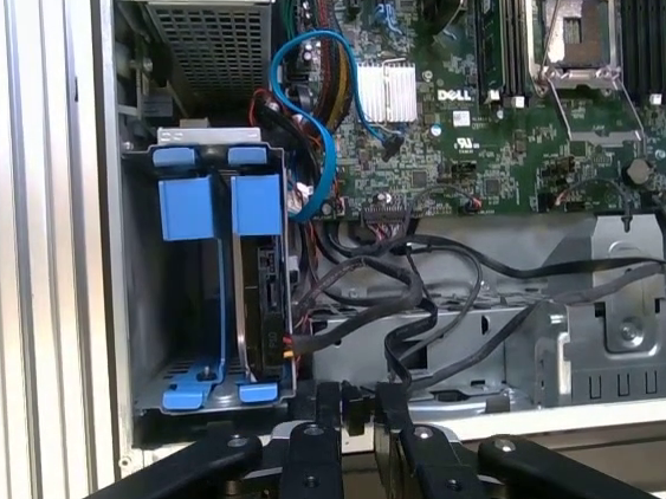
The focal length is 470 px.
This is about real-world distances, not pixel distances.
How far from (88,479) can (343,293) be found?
0.781ft

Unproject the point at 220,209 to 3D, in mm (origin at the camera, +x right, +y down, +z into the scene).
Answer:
(-52, -18, 215)

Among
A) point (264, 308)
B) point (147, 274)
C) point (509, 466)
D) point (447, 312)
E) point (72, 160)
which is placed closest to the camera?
point (509, 466)

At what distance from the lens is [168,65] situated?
0.234 m

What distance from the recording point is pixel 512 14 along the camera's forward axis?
1.173ft

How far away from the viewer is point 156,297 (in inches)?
9.87

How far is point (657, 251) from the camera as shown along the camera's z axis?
28.9cm

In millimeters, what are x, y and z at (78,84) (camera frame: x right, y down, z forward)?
(-190, -123, 343)

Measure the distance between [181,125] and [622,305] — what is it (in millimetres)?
281

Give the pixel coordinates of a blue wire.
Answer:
(329,155)

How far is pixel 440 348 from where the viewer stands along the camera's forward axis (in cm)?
27.5

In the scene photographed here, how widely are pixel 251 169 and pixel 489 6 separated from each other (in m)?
0.244

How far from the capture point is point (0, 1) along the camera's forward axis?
334 millimetres

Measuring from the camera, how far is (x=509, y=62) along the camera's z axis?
0.355m

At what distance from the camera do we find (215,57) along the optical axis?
0.248m

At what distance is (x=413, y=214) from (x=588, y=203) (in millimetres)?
144

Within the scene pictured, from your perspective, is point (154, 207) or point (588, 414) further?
point (154, 207)

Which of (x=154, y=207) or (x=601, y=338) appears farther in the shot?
(x=601, y=338)

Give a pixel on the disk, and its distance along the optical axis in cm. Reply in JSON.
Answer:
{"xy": [263, 285], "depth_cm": 21.0}
